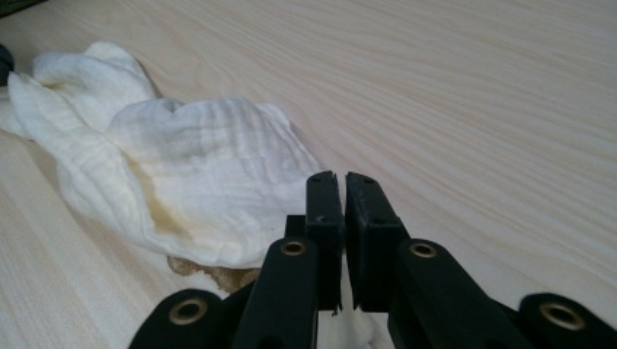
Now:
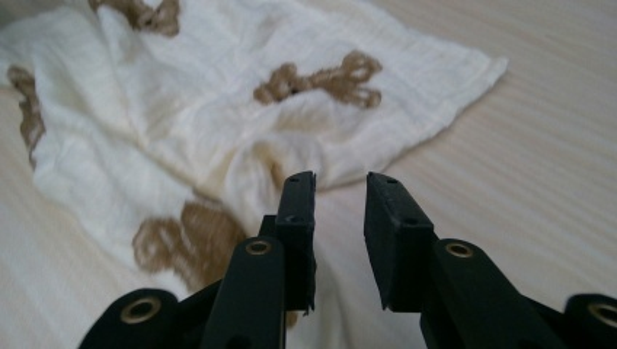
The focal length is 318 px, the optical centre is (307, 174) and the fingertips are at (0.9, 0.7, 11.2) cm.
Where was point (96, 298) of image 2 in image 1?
[138, 300]
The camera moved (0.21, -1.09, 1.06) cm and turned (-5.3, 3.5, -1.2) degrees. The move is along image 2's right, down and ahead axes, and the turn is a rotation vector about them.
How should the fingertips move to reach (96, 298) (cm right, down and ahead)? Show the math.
In image 1: (138, 300)
Lens distortion: small
Corrected for the turn = (138, 300) rotated by (5.3, -3.5, 1.2) degrees = (116, 267)
Disparity in y = 267 − 298 = -31 px
Pixels from centre = 267 − 174 = 93 px
Depth = (focal length × move down − pixels from centre × move ahead) ÷ disparity = (318 × (-1.09) − 93 × 1.06) ÷ (-31) = (-346.62 − 98.58) ÷ (-31) = -445.2 ÷ (-31) = 14.4 cm
Right of the camera ≈ -9.7 cm
Down from the camera ≈ 5.7 cm
From the fingertips = (right, down, depth) − fingertips = (-9.7, 5.7, 14.4) − (0.9, 0.7, 11.2) = (-10.6, 5.0, 3.2) cm
If I closed now, would that point be between the fingertips? no
